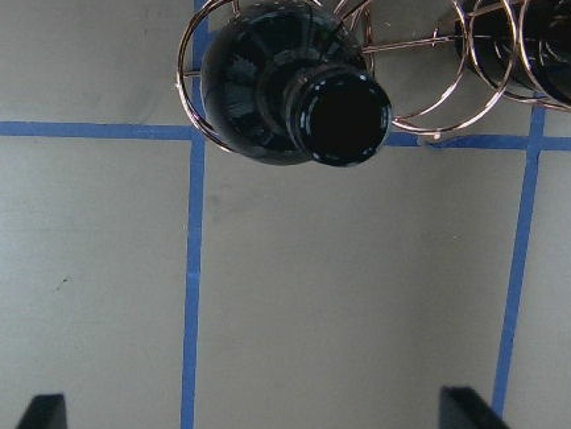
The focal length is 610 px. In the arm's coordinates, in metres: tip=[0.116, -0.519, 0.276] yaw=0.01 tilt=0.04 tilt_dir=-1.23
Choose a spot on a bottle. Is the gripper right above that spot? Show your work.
Bottle: at (289, 91)
Spot straight below the gripper: (216, 209)
Error right in the picture ≈ 0.017 m
Error up in the picture ≈ 0.081 m
Picture right, in the arm's axes = (cos(yaw), sin(yaw)) = (cos(0.01), sin(0.01)) = (1.000, 0.010)
Picture up, in the arm's axes = (-sin(yaw), cos(yaw)) = (-0.010, 1.000)
Move = error right * picture right + error up * picture up = 0.017 * (1.000, 0.010) + 0.081 * (-0.010, 1.000) = (0.016, 0.081) m
Goal = tip + move = (0.116, -0.519) + (0.016, 0.081) = (0.132, -0.438) m
Distance to move = sqrt(0.016^2 + 0.081^2) = 0.083 m
Lined up (within 0.02 m)? 0.083 >= 0.02, so no
